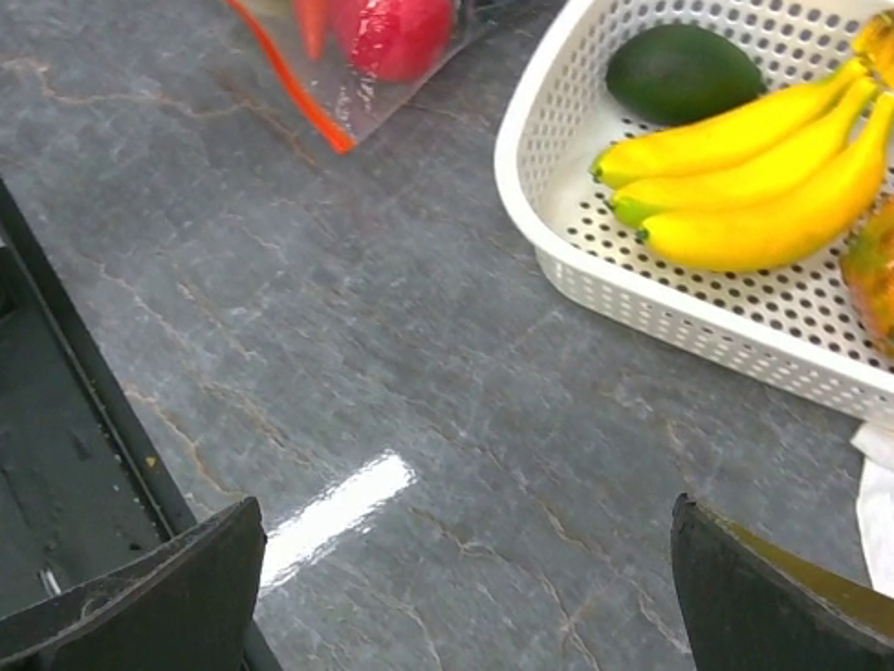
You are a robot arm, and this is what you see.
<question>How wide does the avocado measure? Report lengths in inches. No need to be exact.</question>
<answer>3 in</answer>
